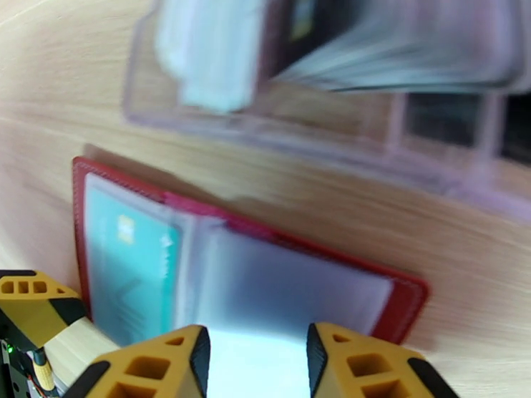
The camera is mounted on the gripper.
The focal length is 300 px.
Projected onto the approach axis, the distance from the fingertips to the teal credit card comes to 3 centimetres.
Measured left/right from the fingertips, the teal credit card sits 5 centimetres left.
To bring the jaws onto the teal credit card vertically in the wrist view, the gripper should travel 1 centimetre up.
